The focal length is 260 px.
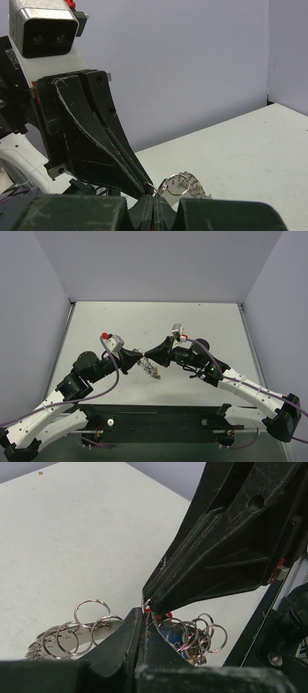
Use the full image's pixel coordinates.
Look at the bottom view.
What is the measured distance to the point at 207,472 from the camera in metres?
0.160

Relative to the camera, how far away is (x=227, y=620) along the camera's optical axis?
559mm

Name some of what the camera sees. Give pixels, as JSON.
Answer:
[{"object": "keyring", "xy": [93, 622]}, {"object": "blue key", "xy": [172, 632]}, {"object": "red key", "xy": [159, 616]}]

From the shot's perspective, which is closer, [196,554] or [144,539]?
[196,554]

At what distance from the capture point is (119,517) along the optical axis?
0.689 m

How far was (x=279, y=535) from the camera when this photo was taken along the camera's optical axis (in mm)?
153

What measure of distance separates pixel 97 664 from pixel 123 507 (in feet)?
2.250

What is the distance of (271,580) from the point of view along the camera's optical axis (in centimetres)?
18.1

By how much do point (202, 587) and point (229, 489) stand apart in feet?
0.201

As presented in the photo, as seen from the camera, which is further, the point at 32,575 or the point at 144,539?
the point at 144,539

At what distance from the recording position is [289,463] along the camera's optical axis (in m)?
0.125

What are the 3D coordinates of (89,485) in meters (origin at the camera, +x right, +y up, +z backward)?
(-0.186, 0.264, -0.749)

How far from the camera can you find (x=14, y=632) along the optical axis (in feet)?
1.462

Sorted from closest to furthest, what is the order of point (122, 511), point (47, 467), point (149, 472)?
point (122, 511) < point (47, 467) < point (149, 472)

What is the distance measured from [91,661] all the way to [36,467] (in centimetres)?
81.3

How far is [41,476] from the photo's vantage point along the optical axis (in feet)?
2.388

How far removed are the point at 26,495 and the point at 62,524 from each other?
13.9 centimetres

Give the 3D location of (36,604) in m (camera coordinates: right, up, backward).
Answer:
(-0.223, -0.052, -0.487)
